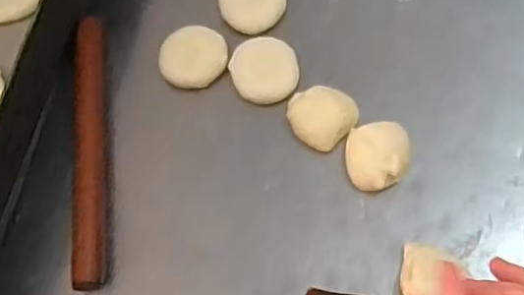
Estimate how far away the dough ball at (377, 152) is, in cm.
58.6
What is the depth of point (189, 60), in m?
0.623
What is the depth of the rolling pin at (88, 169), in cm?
59.9
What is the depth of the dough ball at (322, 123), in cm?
60.4
